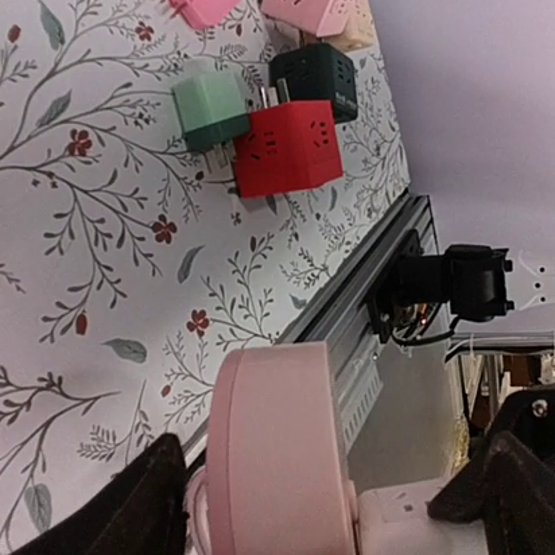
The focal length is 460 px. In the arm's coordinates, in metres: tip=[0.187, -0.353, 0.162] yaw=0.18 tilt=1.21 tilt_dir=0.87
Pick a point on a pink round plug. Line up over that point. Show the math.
Pink round plug: at (276, 447)
Spot straight below the gripper: (11, 375)
Error right in the picture ≈ -0.013 m, after correcting for the viewing angle (in raw pixels, the point is right of the landing spot)
Error up in the picture ≈ 0.005 m, after correcting for the viewing angle (in raw pixels, the point is below the landing spot)
Picture right, in the arm's axes = (cos(yaw), sin(yaw)) = (cos(0.18), sin(0.18)) = (0.984, 0.179)
Picture up, in the arm's axes = (-sin(yaw), cos(yaw)) = (-0.179, 0.984)
Move = error right × picture right + error up × picture up = -0.013 × (0.984, 0.179) + 0.005 × (-0.179, 0.984) = (-0.014, 0.003) m
Target = tip + move = (0.187, -0.353) + (-0.014, 0.003) = (0.173, -0.350) m
Distance to move = √((-0.014)² + 0.003²) = 0.014 m
Lined up before the move (within 0.02 m)? 0.014 < 0.02, so yes
